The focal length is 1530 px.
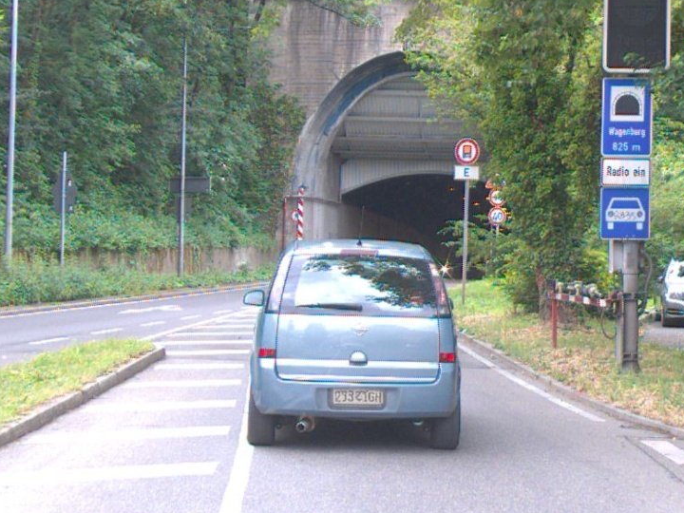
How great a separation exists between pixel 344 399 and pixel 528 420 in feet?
12.6

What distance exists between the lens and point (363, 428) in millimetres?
11213

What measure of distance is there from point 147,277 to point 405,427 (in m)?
34.5

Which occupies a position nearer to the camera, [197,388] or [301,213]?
[197,388]

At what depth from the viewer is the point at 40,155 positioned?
45.5 meters

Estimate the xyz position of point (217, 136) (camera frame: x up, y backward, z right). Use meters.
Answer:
(4.53, -60.93, -4.90)

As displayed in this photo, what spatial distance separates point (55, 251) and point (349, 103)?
35.9 meters

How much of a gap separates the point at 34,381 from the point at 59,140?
3168cm

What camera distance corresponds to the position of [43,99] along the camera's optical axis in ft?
152

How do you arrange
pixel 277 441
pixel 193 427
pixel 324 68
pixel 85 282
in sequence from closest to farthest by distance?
pixel 277 441 < pixel 193 427 < pixel 85 282 < pixel 324 68

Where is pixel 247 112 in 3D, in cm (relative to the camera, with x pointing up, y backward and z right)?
(654, -7379, -448)

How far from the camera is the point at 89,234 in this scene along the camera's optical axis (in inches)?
1695

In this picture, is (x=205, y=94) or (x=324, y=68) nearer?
(x=205, y=94)

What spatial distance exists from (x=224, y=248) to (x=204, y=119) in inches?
201

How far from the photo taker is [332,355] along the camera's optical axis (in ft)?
36.6

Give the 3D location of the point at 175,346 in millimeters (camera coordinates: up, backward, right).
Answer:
(-1290, -23557, -2504)

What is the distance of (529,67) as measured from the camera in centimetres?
2039

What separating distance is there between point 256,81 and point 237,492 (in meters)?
51.9

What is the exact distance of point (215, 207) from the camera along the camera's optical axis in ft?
211

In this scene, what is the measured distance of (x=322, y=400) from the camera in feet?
36.6

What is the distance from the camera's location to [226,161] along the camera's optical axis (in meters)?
58.4

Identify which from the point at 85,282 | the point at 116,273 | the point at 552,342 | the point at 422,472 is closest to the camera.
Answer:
the point at 422,472

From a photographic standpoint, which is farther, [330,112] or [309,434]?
[330,112]
